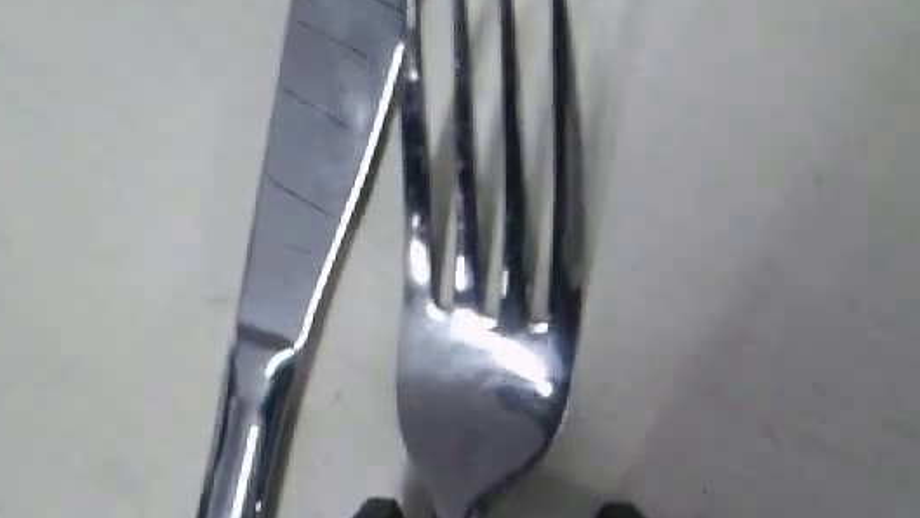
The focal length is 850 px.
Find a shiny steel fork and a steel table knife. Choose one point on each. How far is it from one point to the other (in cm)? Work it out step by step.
Shiny steel fork: at (484, 364), depth ≈ 12.3 cm
Steel table knife: at (341, 59), depth ≈ 11.8 cm
Offset across the image ≈ 4.6 cm
Depth offset = 12.3 − 11.8 = 0.5 cm
Distance = √(offset across the image² + depth offset²) = √(4.6² + 0.5²) = 4.6 cm
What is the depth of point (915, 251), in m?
0.11
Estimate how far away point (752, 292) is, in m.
0.11
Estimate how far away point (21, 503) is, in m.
0.15
